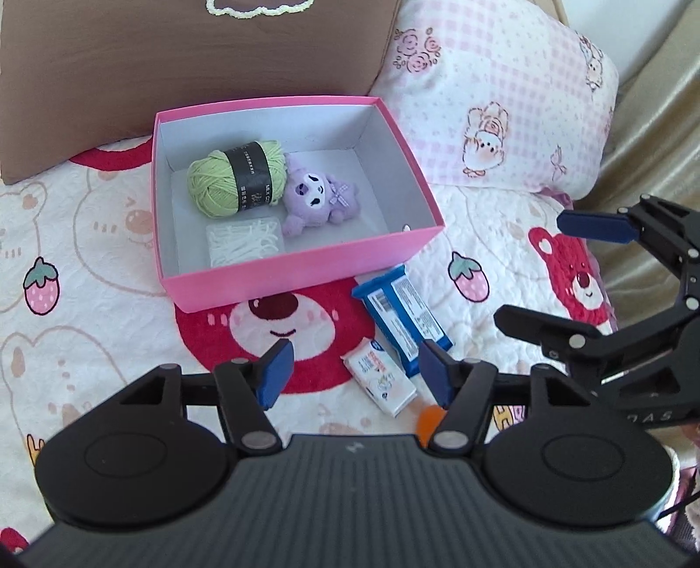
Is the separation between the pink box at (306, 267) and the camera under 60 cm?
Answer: Yes.
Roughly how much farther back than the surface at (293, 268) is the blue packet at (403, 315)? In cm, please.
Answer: Taking the surface at (293, 268) as the reference, the blue packet at (403, 315) is farther away by 7.9 cm.
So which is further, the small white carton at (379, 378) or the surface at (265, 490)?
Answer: Of the small white carton at (379, 378) and the surface at (265, 490), the one with the larger depth is the small white carton at (379, 378).
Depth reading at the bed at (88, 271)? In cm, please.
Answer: The estimated depth of the bed at (88, 271) from the camera is 29.2 cm.
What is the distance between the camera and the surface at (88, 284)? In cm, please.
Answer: The image puts the surface at (88, 284) at a depth of 28.7 cm.
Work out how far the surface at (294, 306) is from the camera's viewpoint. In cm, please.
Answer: From the lens, the surface at (294, 306) is about 36.1 cm away.
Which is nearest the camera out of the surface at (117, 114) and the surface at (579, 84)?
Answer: Between the surface at (117, 114) and the surface at (579, 84), the one that comes first in depth is the surface at (117, 114).
